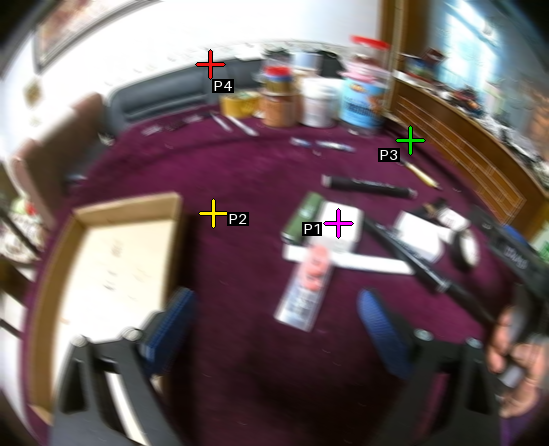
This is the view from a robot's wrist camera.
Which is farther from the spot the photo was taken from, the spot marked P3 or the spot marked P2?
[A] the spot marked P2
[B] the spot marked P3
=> B
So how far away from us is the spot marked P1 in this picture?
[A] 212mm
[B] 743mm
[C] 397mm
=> A
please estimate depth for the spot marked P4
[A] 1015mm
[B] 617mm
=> A
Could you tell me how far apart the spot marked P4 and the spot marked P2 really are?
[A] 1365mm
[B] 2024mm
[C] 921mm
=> A
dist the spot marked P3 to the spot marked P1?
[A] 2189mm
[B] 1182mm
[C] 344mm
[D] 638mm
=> C
